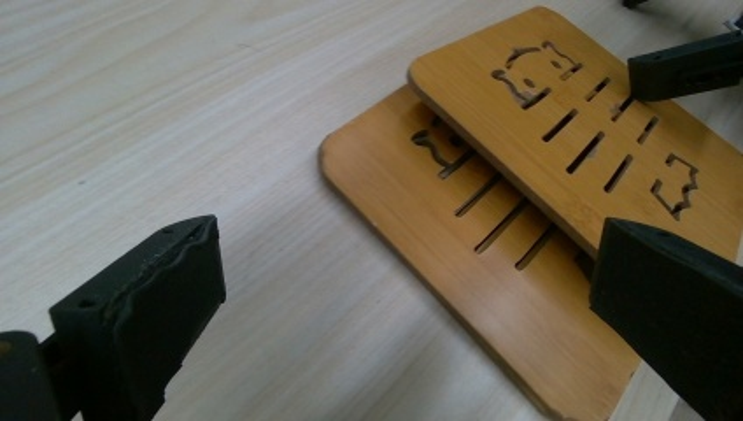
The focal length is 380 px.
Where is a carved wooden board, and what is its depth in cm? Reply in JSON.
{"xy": [486, 249], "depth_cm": 14.6}
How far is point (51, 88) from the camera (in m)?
0.151
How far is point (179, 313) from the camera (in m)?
0.069
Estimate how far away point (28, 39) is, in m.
0.159
